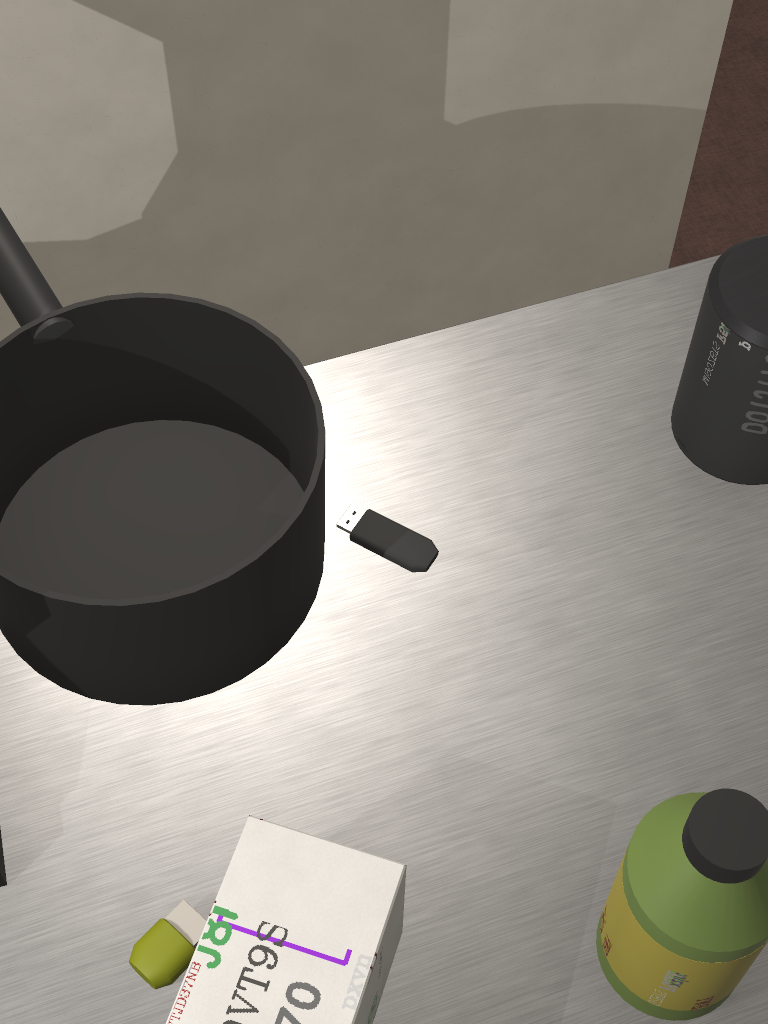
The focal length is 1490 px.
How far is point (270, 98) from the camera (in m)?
1.088
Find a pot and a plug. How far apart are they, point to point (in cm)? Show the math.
Pot: at (152, 490), depth ≈ 74.6 cm
Plug: at (388, 539), depth ≈ 72.8 cm
Difference in the image plane ≈ 12.1 cm
Depth difference = 74.6 − 72.8 = 1.8 cm
Straight-line distance = √(difference in the image plane² + depth difference²) = √(12.1² + 1.8²) = 12.2 cm
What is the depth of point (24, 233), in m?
1.110
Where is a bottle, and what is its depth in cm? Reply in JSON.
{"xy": [688, 904], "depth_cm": 52.9}
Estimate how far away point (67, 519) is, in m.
0.736
